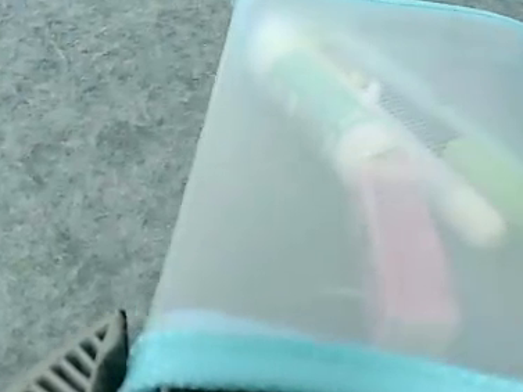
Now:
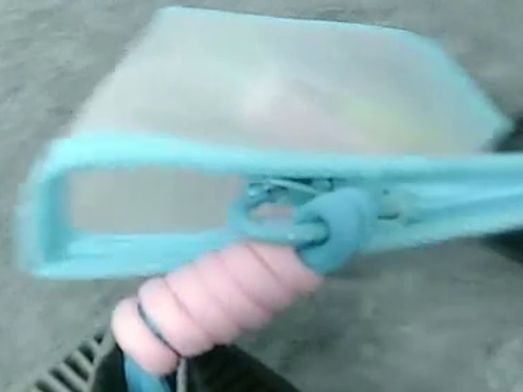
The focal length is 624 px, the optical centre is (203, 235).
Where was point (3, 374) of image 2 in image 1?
out of view
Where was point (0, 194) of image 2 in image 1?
out of view
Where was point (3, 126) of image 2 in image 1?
out of view
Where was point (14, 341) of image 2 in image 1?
out of view
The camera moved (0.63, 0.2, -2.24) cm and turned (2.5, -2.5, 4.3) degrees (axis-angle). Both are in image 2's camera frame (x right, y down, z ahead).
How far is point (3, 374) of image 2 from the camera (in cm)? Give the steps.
Match in image 1: out of view, so can't triangulate
Depth: about 20.9 cm
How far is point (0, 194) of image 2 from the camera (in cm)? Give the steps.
Match in image 1: out of view, so can't triangulate
Depth: about 25.0 cm
